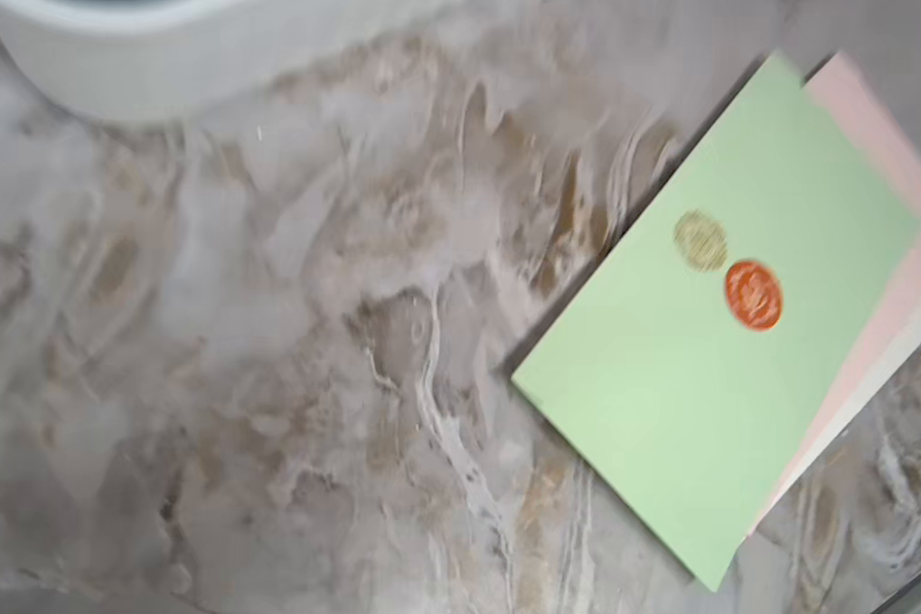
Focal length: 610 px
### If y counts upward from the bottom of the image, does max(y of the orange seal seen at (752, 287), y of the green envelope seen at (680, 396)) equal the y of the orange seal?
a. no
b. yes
b

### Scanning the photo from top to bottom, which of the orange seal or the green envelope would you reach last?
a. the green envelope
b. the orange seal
a

